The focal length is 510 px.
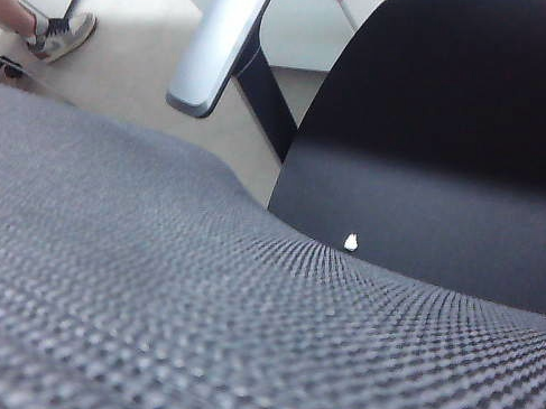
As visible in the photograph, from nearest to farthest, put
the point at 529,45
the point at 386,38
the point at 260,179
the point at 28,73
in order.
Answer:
the point at 529,45
the point at 386,38
the point at 260,179
the point at 28,73

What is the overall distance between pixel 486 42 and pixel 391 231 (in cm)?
23.8

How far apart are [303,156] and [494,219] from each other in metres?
0.259

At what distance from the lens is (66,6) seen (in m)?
2.120

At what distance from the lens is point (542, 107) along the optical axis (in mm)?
576

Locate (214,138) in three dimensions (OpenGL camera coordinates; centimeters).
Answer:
(-16.6, 18.9, -144.1)

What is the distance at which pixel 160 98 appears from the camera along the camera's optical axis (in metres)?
1.628

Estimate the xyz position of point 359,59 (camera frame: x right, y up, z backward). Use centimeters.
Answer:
(11.6, 19.5, -68.6)

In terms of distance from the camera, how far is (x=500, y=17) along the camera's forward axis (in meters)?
0.546

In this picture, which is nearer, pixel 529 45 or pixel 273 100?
pixel 529 45

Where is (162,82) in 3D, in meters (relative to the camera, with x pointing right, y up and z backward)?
(-0.366, 0.404, -1.656)

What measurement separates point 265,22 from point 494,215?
0.781 metres

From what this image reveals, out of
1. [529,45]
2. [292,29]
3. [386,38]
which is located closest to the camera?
[529,45]

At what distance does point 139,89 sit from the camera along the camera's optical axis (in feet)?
5.581

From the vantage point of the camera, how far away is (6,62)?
6.810 feet

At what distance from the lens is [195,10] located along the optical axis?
5.605 ft

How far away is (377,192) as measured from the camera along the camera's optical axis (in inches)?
25.66

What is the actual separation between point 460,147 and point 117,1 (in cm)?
176.6

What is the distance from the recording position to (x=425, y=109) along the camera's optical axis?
0.652 m

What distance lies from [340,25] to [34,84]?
1.521 meters

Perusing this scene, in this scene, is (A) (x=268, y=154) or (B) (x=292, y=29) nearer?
(B) (x=292, y=29)

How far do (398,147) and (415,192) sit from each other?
6.5 cm

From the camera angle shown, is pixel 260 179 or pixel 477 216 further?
pixel 260 179
